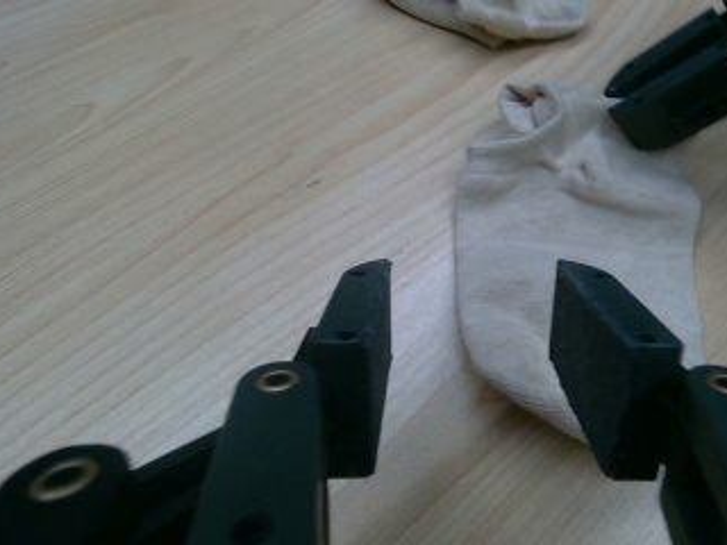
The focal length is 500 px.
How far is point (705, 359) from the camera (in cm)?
15.1
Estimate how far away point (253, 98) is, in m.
0.227
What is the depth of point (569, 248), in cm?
17.4
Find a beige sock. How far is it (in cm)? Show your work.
Position in the image: (571, 198)
Edges: (456, 263), (692, 256)
Size in the image = sqrt((692 - 456)^2 + (263 - 256)^2) = 236 px
Actual size ≈ 8.3 cm
Depth = focal length * actual size / size in the image = 500 * 8.3 / 236 = 17.6 cm
